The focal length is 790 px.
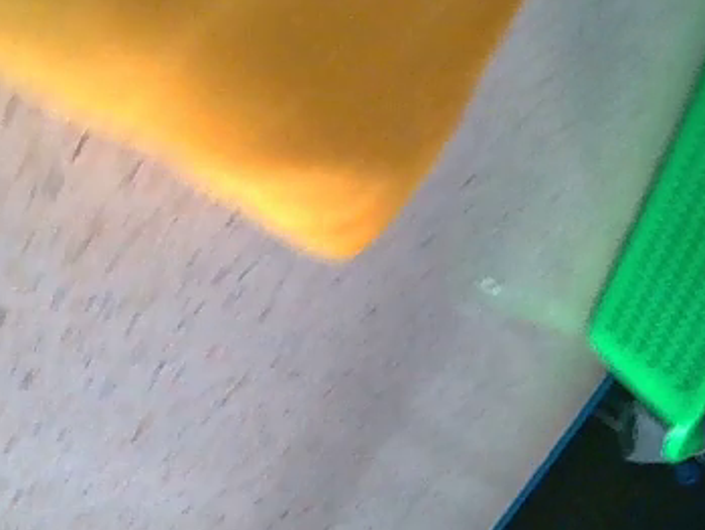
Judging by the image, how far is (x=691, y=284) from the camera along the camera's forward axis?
18.02 inches

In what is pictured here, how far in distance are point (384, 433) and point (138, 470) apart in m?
0.16

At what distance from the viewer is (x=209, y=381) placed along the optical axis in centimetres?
27.2

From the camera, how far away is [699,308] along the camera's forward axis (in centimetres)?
45.2

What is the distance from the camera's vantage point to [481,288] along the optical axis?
0.39 metres

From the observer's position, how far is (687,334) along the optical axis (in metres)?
0.46

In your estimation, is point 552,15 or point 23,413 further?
point 552,15

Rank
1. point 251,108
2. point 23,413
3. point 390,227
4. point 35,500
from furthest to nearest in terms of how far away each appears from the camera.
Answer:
1. point 390,227
2. point 35,500
3. point 23,413
4. point 251,108

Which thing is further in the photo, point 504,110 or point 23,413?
point 504,110

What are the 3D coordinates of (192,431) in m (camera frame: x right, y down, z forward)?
(-0.057, 0.060, 0.279)

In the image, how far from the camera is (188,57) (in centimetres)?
14.8

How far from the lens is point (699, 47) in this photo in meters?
0.44

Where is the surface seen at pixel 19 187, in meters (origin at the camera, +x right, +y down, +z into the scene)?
(-0.077, -0.018, 0.183)

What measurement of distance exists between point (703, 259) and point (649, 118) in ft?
0.29

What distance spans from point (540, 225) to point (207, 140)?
0.901 feet

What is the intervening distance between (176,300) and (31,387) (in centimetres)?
4.9

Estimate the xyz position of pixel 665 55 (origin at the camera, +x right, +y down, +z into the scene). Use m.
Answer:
(0.162, -0.108, 0.409)

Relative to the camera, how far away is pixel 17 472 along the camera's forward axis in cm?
22.7

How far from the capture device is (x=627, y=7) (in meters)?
0.35

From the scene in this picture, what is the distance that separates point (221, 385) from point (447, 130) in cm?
12.3

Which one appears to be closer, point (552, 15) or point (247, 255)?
point (247, 255)

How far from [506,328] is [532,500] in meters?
0.33

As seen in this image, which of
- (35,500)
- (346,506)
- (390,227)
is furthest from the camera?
(346,506)
